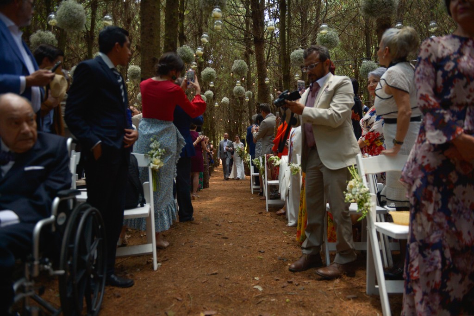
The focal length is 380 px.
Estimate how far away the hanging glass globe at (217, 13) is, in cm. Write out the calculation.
Edge pixels: (217, 5), (217, 20)
Real size ≈ 28.0 cm
Size in the image = 20 - 5 = 15 px
Distance from the camera = focal length · real size / size in the image = 380 · 28.0 / 15 = 709.3 cm
